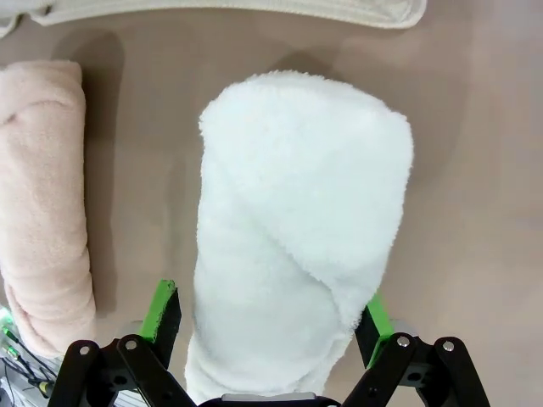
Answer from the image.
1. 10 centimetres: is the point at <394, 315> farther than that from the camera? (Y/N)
Y
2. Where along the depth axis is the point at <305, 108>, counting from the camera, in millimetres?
88
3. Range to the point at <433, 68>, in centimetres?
13.6
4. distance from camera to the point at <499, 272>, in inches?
6.4
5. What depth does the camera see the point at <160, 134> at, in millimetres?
172
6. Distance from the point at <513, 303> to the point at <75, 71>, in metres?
0.332
